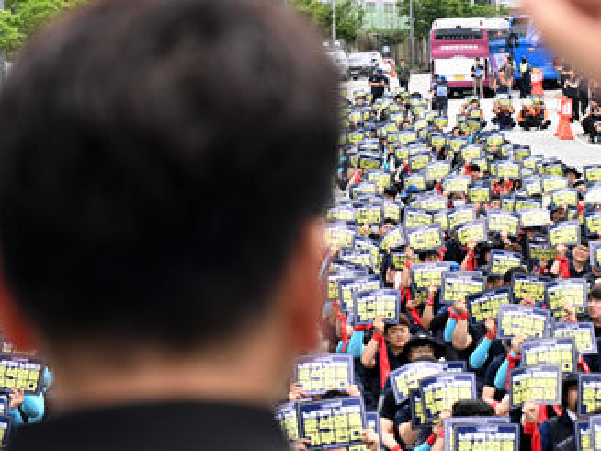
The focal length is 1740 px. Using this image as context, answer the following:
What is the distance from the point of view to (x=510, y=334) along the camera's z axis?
43.4 ft

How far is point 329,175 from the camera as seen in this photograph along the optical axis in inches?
52.3

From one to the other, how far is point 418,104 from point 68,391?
45034 millimetres

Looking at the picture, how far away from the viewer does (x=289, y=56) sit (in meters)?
1.25

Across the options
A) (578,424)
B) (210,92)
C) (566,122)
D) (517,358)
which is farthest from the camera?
(566,122)

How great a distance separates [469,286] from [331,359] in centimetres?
428

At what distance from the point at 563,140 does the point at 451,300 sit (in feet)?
108

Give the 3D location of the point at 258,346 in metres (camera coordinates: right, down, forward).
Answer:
(-0.03, 0.09, 1.29)

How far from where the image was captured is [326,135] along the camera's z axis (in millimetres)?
1281

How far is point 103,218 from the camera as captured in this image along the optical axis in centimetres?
120

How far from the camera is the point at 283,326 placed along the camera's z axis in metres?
1.32

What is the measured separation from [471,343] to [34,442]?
13.1 metres

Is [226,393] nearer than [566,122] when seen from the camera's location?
Yes

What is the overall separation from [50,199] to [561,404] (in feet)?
32.6

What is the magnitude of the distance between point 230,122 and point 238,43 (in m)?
0.06

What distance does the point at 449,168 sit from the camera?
92.7ft

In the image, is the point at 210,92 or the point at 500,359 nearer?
the point at 210,92

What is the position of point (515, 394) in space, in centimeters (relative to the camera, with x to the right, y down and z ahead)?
(132, 104, 1074)

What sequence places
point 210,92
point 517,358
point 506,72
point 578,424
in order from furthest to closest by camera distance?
point 506,72, point 517,358, point 578,424, point 210,92

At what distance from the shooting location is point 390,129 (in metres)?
36.7

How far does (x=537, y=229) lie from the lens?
19.5 metres

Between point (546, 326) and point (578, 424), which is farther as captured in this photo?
point (546, 326)

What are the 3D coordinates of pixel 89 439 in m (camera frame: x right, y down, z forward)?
(-0.15, 0.15, 1.21)
